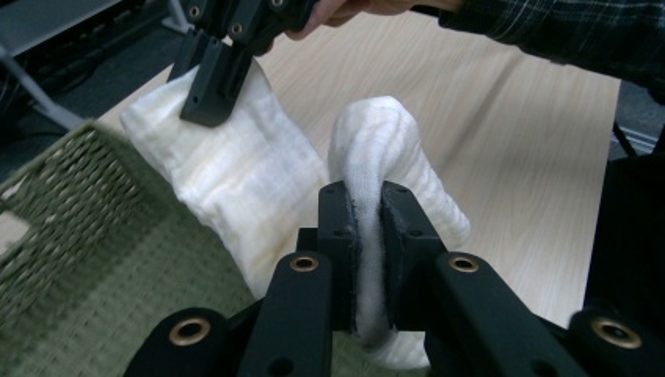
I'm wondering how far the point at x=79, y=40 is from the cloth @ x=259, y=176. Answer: 217.3 cm
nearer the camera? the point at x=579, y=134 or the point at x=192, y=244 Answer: the point at x=192, y=244
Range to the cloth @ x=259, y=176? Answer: 18.3 cm
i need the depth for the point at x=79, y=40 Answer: 175.9 cm
